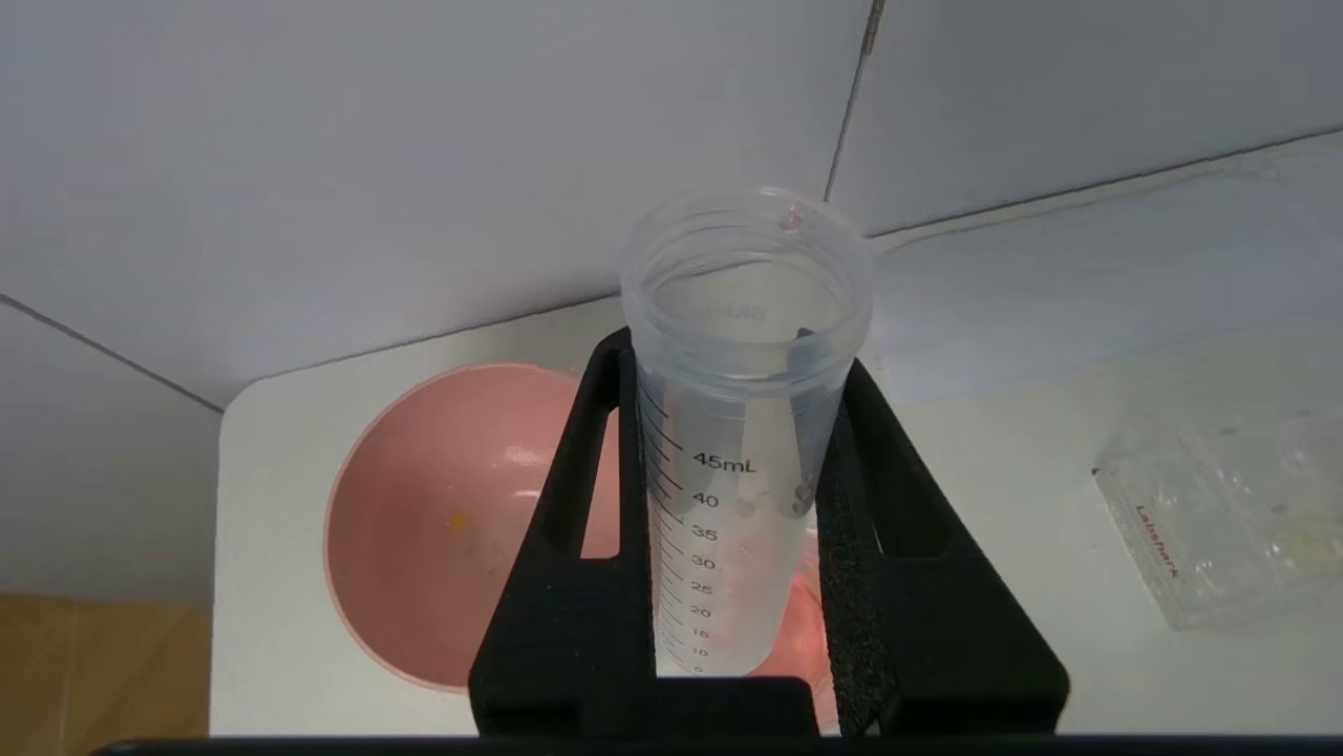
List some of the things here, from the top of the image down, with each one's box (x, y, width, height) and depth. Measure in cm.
pink bowl: [325, 364, 294, 327], 36.5 cm
clear plastic bag: [1094, 408, 249, 221], 35.6 cm

